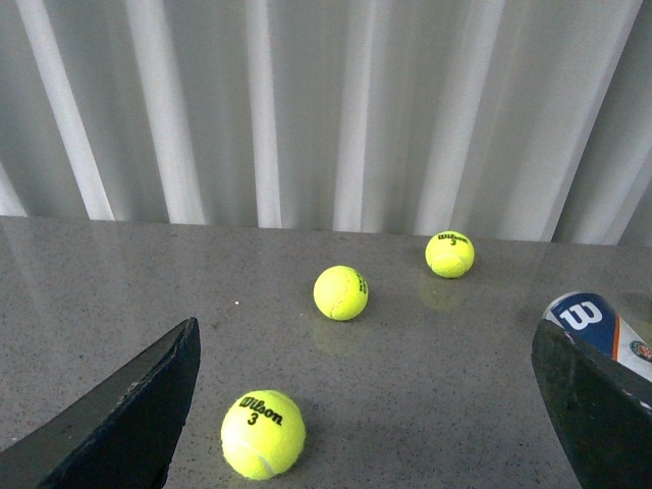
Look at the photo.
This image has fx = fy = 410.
Q1. Please work out how wide the Wilson ball at x=449, y=250 is. (in inches) Return JSON.
A1. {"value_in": 2.6}

Q2. How far back from the lens is the Wilson ball at x=449, y=250 in inches? Return JSON.
A2. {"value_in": 22.6}

Q3. Which is closer: the can at x=583, y=313, the yellow ball at x=263, y=428? Return JSON.
A3. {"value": "yellow ball"}

